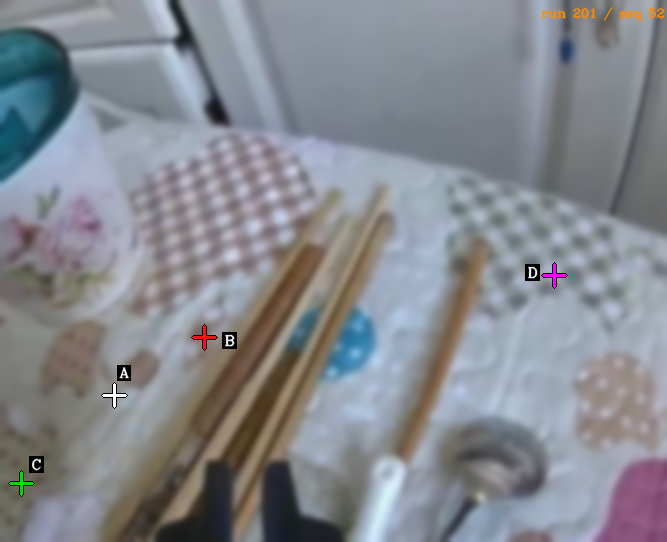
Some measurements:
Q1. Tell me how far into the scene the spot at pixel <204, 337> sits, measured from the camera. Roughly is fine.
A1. 0.26 metres from the camera.

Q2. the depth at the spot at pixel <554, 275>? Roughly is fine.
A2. The spot at pixel <554, 275> sits about 0.25 metres away.

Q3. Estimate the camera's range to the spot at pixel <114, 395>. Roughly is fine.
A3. About 0.25 metres from the camera.

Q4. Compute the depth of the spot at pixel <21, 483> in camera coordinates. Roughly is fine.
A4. The spot at pixel <21, 483> sits about 0.22 metres away.

